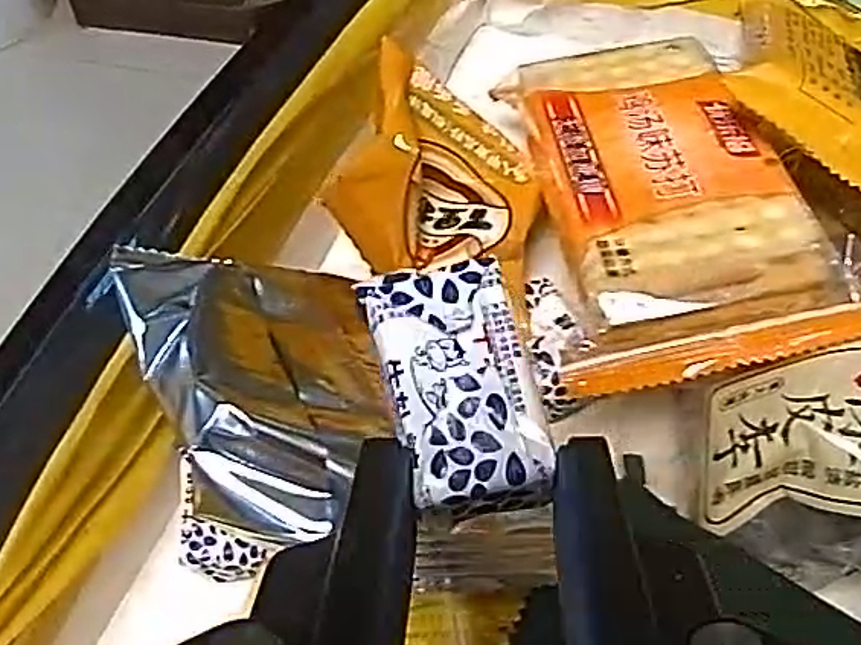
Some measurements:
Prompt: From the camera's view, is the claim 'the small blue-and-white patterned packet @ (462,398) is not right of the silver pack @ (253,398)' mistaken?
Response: Yes.

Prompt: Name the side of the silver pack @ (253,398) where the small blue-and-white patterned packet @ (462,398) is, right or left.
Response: Right.

